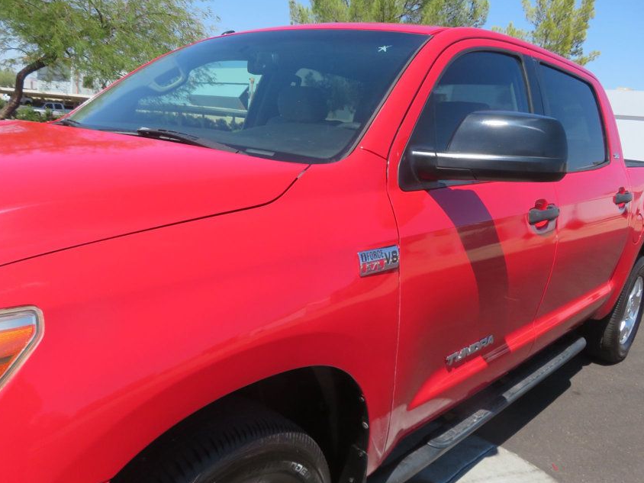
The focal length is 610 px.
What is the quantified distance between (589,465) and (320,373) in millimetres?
2146

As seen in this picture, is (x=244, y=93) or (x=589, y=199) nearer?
(x=244, y=93)

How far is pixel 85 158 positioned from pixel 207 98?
97 cm

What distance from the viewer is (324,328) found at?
154 centimetres

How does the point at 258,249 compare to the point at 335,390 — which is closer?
the point at 258,249

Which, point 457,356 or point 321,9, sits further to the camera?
point 321,9

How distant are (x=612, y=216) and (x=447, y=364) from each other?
1711 mm

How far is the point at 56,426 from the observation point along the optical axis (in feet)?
3.43

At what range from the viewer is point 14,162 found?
1467 mm

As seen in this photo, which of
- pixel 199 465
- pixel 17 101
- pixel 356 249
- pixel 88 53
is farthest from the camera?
pixel 17 101

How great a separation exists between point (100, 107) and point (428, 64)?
137 cm

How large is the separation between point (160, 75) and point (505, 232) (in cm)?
161

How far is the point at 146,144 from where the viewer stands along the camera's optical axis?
180cm

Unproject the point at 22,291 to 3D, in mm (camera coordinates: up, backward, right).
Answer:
(-88, -1067, -533)

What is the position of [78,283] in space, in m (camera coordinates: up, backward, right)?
(-0.08, -1.12, -0.45)

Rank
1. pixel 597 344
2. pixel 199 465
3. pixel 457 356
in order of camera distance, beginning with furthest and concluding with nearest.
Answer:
1. pixel 597 344
2. pixel 457 356
3. pixel 199 465

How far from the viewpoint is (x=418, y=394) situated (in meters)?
2.04

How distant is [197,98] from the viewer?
2.43 meters

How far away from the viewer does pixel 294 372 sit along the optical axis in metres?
1.64

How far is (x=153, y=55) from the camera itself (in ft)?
62.2

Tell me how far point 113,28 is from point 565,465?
19.4 m

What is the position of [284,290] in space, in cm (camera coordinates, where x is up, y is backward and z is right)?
(-12, -144, -9)

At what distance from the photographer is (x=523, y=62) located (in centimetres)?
281
